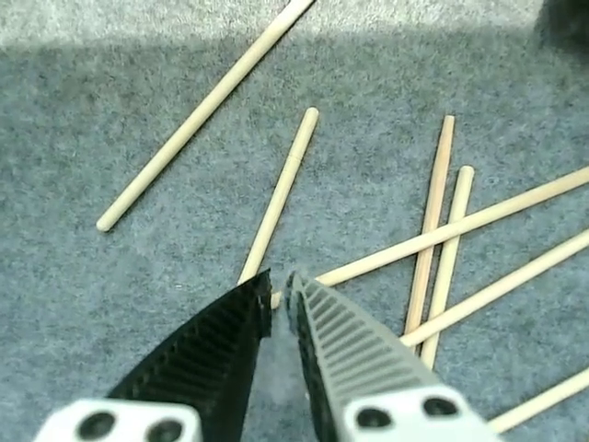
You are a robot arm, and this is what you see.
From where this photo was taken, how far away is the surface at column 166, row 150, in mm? 161 millimeters or so.
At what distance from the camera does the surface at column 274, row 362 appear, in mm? The camera is 175 millimeters from the surface at column 274, row 362.
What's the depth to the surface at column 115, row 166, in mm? 166 millimeters, roughly.
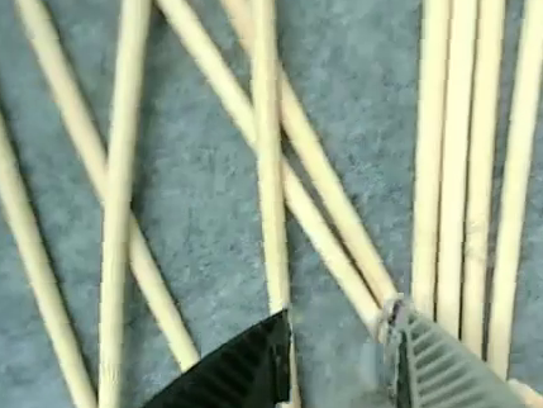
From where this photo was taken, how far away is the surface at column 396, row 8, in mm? 124 millimeters or so.
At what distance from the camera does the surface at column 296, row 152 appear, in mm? The camera is 137 millimeters from the surface at column 296, row 152.
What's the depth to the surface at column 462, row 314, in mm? 143 millimeters, roughly.
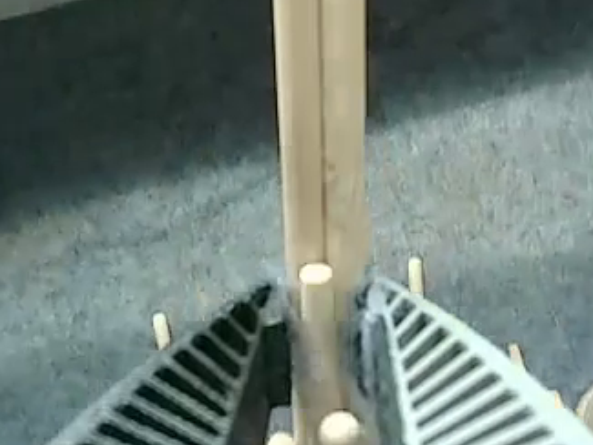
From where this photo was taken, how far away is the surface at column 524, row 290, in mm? 305 millimeters or so.
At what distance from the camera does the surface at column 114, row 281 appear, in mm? The camera is 348 millimeters from the surface at column 114, row 281.
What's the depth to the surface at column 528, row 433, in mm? 95 millimeters, roughly.
